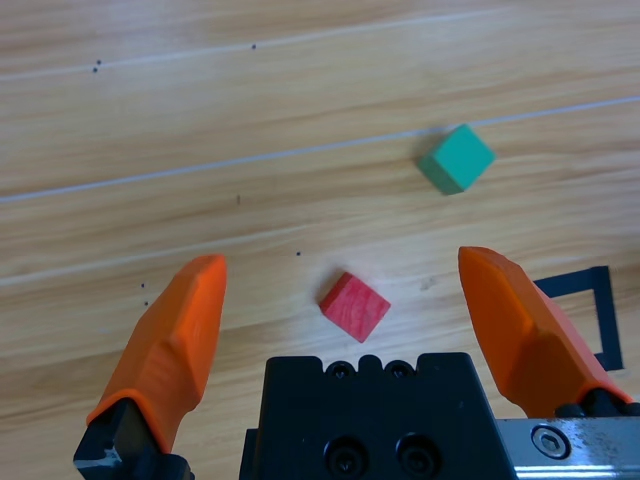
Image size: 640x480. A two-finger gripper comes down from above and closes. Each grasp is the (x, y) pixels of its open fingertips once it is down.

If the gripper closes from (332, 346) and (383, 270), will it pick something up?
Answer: Yes

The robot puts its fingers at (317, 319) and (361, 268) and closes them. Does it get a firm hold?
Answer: Yes

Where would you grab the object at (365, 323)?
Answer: [[330, 257], [356, 352]]

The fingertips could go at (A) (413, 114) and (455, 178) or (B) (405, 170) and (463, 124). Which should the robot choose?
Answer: B

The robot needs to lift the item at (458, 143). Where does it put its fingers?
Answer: [[411, 194], [482, 130]]

